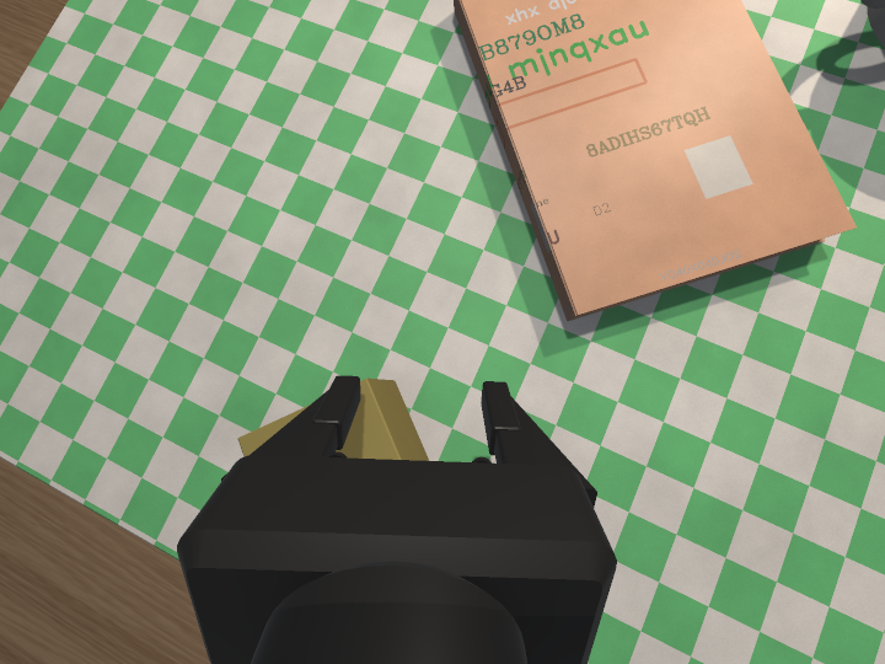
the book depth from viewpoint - 21.0 cm
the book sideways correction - right 12.0 cm
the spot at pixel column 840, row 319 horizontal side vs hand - right
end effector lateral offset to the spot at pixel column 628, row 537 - right 10.5 cm
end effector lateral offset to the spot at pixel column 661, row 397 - right 12.7 cm
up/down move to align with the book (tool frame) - up 9.6 cm
